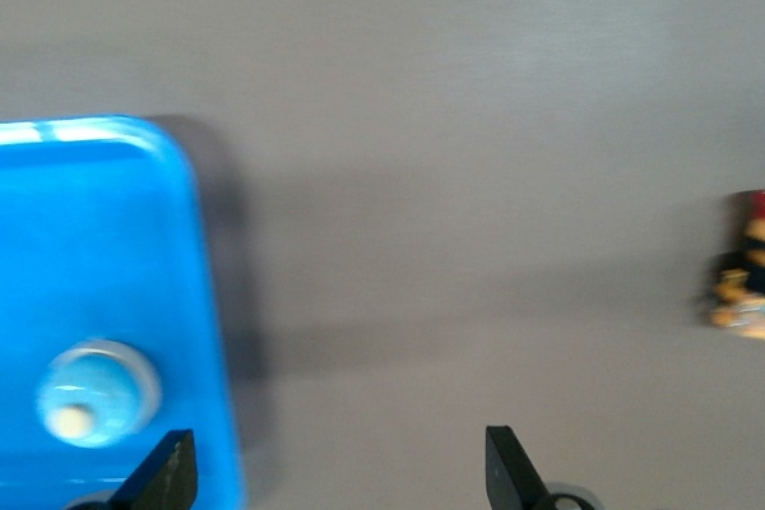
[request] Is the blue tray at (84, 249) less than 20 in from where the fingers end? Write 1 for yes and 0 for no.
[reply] 1
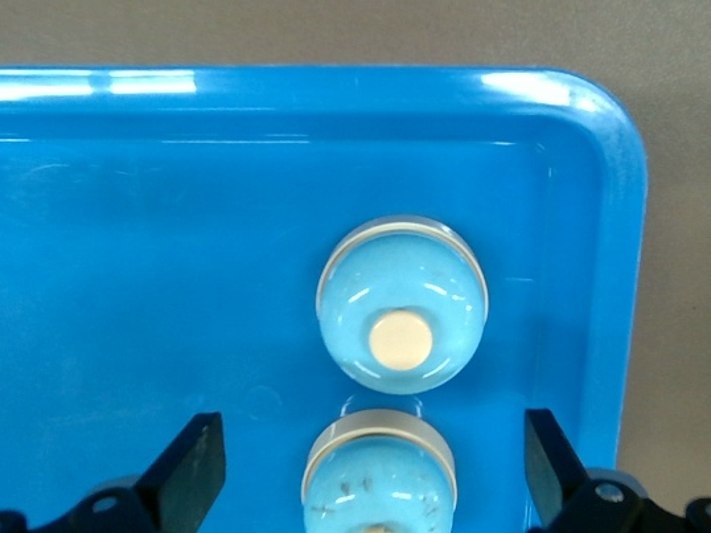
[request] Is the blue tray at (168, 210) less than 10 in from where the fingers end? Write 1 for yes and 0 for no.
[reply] 1
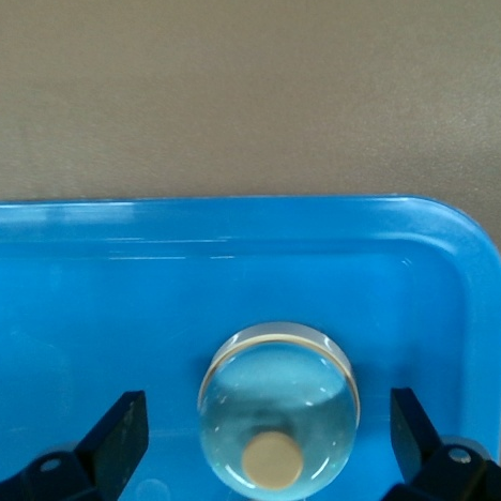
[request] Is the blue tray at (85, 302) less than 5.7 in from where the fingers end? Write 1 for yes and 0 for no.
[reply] 1
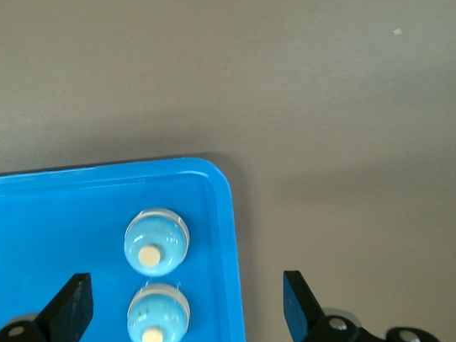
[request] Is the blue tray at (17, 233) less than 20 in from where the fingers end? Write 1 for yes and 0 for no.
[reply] 1
